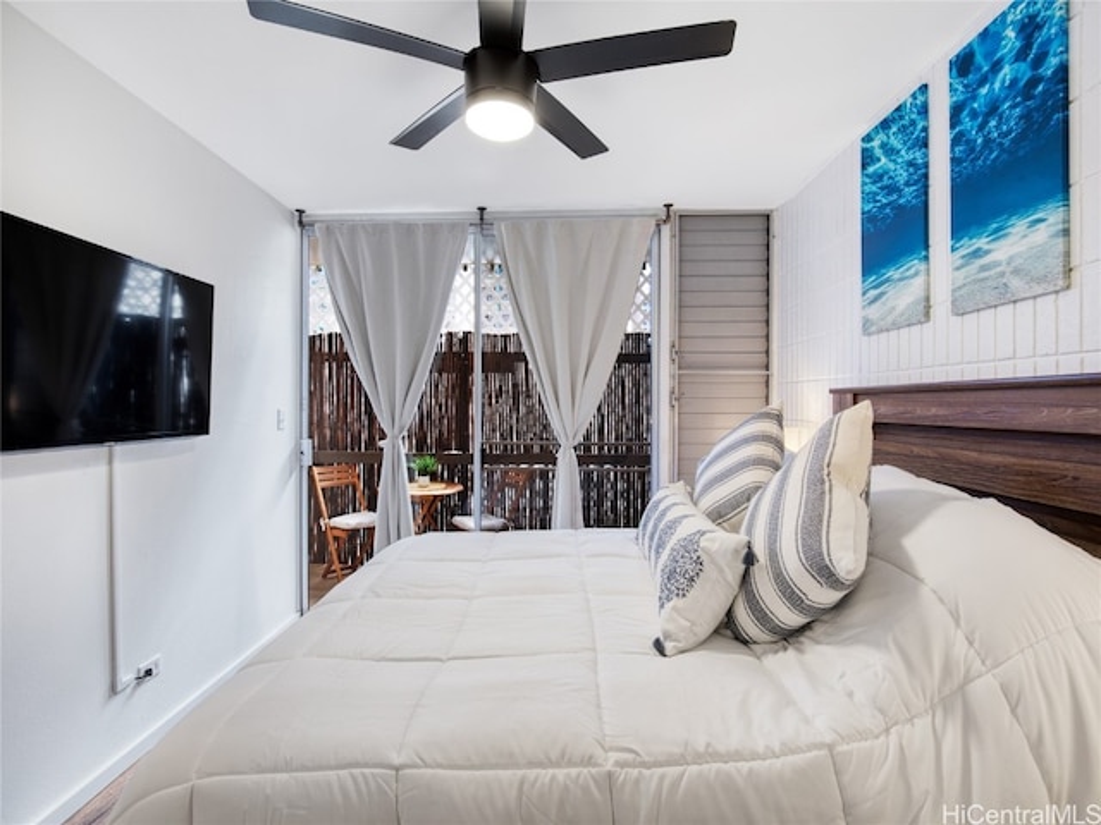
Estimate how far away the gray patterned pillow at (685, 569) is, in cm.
125.2
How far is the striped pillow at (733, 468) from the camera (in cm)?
174.4
